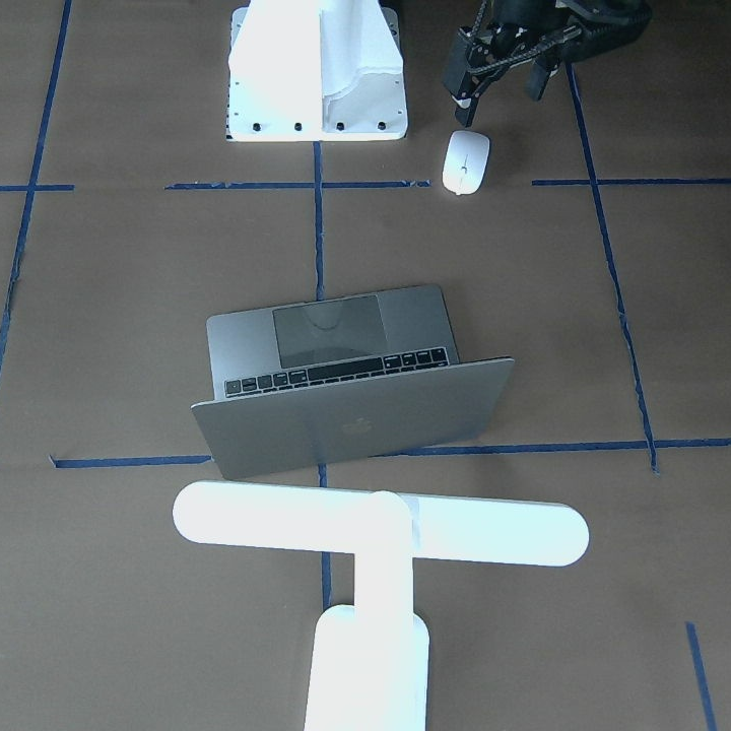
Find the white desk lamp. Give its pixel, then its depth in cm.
(369, 656), 42.3 cm
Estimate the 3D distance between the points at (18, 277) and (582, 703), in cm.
84.8
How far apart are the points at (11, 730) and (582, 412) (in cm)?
71.8
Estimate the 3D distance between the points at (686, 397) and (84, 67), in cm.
98.8
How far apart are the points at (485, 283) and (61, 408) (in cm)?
56.2
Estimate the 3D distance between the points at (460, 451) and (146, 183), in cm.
57.2
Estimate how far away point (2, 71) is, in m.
1.062
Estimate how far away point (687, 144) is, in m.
1.064
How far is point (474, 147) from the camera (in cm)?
100.9
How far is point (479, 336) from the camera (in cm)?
91.2
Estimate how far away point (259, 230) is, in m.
0.963
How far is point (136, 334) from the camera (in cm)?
88.8
